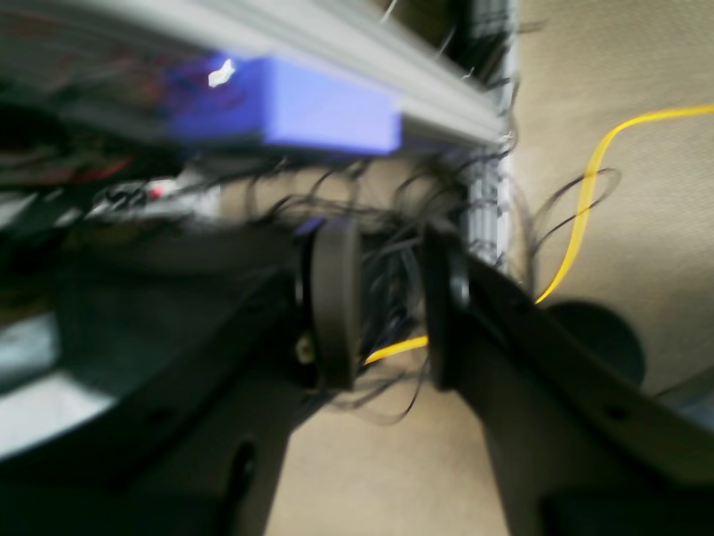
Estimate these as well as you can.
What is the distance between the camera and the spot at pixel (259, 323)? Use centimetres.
Its depth is about 7.9 cm.

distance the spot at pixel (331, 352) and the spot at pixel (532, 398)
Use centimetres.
roughly 4.3 cm

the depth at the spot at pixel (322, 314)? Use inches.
Maybe 3.4 in.

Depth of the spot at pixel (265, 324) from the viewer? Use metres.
Roughly 0.078 m from the viewpoint.

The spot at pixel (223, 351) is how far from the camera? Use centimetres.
Maybe 7.2 cm.

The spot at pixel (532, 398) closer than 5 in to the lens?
yes

